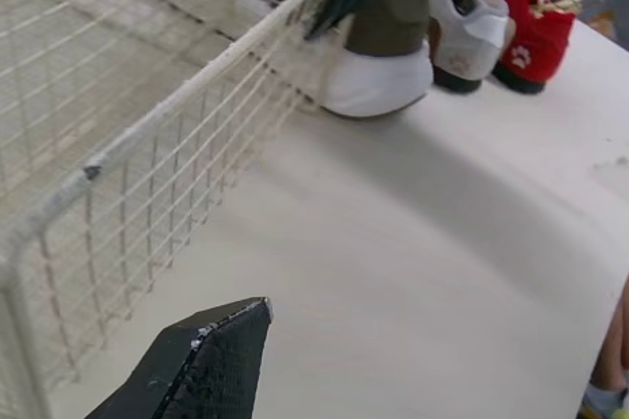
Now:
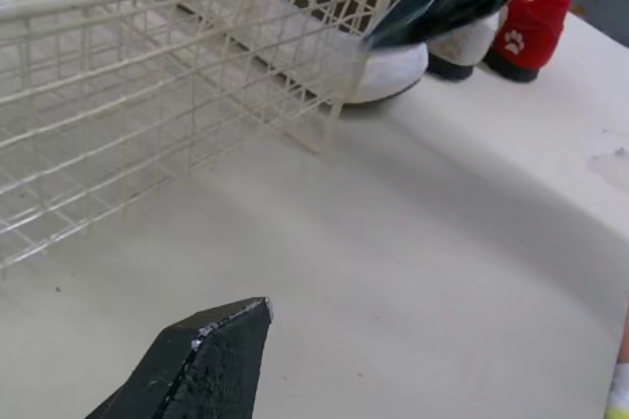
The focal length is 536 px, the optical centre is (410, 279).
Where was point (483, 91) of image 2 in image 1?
[490, 103]
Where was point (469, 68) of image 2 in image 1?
[477, 82]
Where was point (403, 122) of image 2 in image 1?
[409, 134]
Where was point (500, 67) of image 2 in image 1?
[509, 80]
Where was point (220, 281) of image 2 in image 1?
[235, 274]
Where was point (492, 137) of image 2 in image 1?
[494, 147]
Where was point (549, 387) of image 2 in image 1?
[527, 376]
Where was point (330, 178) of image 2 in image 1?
[337, 185]
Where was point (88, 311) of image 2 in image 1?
[124, 296]
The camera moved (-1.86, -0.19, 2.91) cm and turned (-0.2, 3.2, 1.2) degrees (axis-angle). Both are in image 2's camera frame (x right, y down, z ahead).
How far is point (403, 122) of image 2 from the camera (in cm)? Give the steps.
Match in image 1: (409, 134)
Lens distortion: small
With the camera's turn undone = (409, 134) rotated by (0.2, -3.2, -1.2) degrees = (376, 132)
Disparity in x = 376 - 403 = -27 px
Pixels from centre = 376 - 410 = -34 px
Depth = (focal length · move right - pixels from centre · move ahead) / disparity = (536 · (-1.86) - (-34) · 2.91) / (-27) = (-996.96 - (-98.94)) / (-27) = -898.02 / (-27) = 33.3 cm
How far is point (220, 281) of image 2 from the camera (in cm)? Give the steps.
Match in image 1: (235, 274)
Lens distortion: small
With the camera's turn undone = (235, 274) rotated by (0.2, -3.2, -1.2) degrees = (201, 276)
Disparity in x = 201 - 220 = -19 px
Pixels from centre = 201 - 410 = -209 px
Depth = (focal length · move right - pixels from centre · move ahead) / disparity = (536 · (-1.86) - (-209) · 2.91) / (-19) = (-996.96 - (-608.19)) / (-19) = -388.77 / (-19) = 20.5 cm
